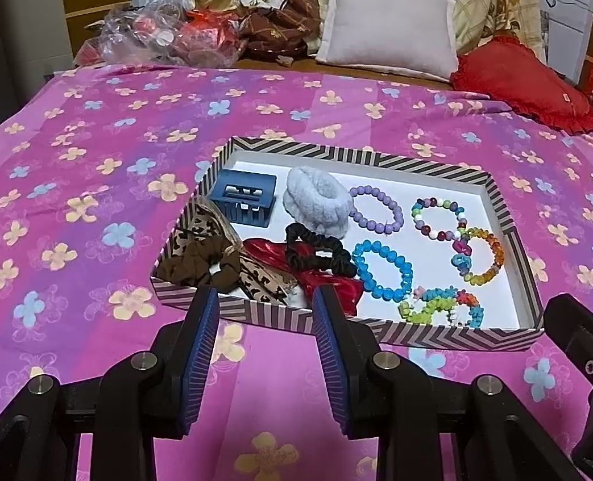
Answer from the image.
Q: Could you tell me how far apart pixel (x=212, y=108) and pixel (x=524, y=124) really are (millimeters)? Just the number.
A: 636
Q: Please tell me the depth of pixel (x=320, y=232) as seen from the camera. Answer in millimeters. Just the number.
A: 329
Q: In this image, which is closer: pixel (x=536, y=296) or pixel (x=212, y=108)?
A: pixel (x=536, y=296)
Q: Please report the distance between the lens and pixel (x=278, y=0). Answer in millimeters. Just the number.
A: 810
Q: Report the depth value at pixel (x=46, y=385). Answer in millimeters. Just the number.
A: 60
